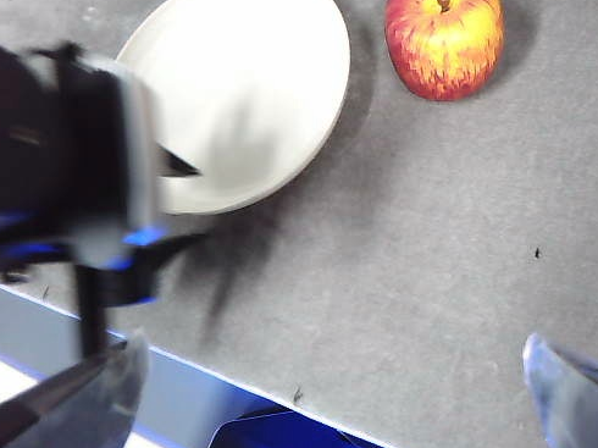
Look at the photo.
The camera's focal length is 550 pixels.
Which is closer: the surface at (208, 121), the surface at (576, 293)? The surface at (576, 293)
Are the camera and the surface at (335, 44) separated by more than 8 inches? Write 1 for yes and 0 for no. 1
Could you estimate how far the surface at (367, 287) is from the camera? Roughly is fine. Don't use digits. Thirteen inches
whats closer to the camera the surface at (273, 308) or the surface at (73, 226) The surface at (73, 226)
